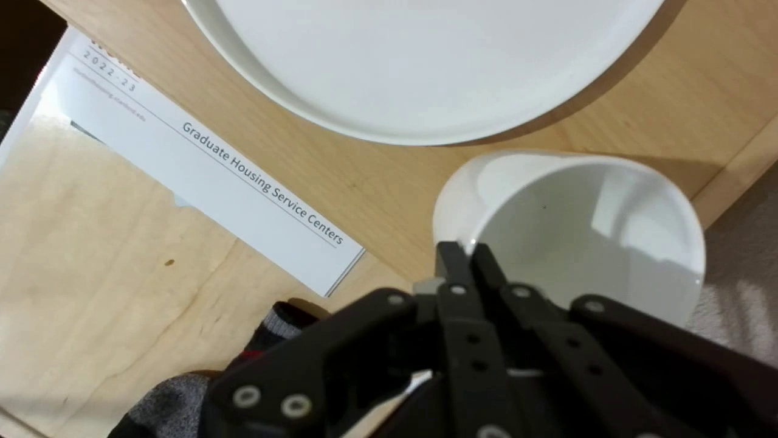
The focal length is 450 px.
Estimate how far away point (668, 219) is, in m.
0.175
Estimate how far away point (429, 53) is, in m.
0.230
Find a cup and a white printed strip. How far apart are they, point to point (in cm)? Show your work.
Cup: pixel (538, 218), depth: about 22.7 cm
White printed strip: pixel (120, 108), depth: about 27.6 cm
Gap in the image plane: about 25.2 cm
Depth gap = 27.6 - 22.7 = 4.9 cm
Straight-line distance = sqrt(gap in the image plane^2 + depth gap^2) = sqrt(25.2^2 + 4.9^2) = 25.7 cm
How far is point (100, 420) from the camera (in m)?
0.340
